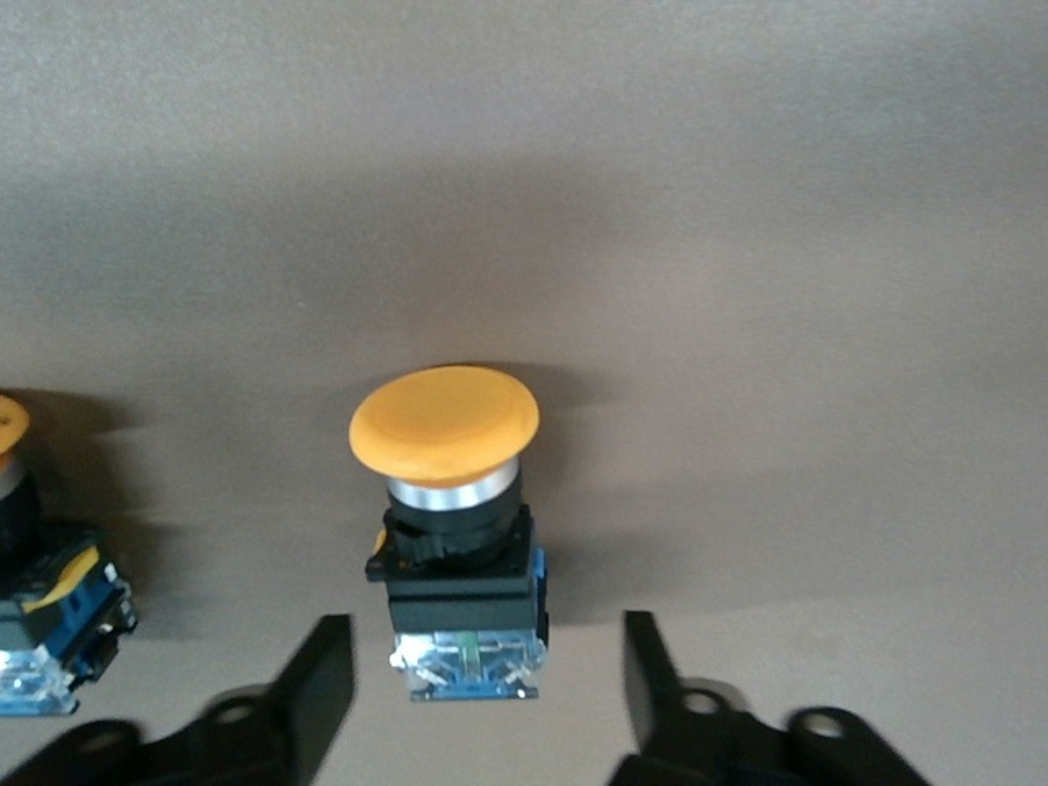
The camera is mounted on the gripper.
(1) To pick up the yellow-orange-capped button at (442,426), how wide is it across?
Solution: Best guess: 1.5 inches.
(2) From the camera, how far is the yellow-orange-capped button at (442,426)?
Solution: The depth is 5.0 inches.
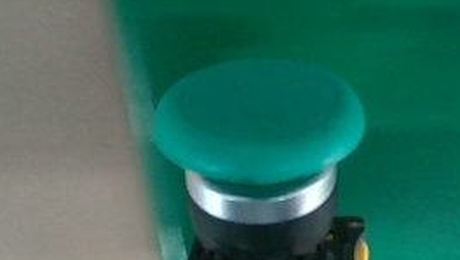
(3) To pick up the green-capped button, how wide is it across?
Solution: Best guess: 1.6 inches.
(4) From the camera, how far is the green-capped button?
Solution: The depth is 5.1 inches.
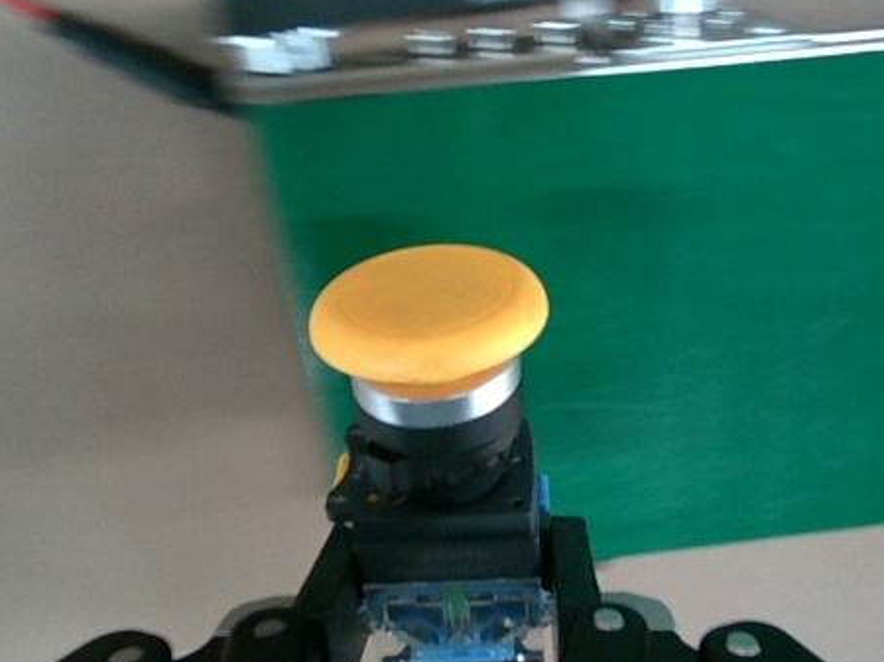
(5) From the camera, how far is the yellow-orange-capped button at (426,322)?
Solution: The depth is 4.9 inches.
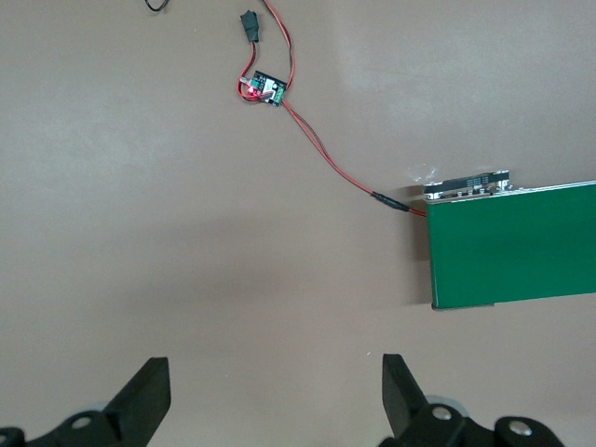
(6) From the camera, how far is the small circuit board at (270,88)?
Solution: The depth is 20.2 inches.
